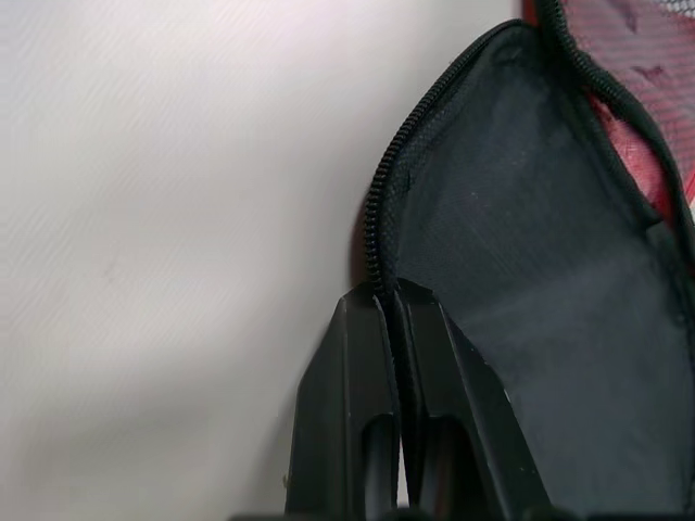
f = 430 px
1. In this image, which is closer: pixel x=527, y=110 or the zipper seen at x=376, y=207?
The zipper seen at x=376, y=207
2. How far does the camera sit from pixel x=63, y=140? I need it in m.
0.078 m
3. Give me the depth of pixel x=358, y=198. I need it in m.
0.105 m
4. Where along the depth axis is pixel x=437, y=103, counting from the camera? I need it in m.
0.106 m
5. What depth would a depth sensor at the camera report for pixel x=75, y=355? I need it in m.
0.080 m
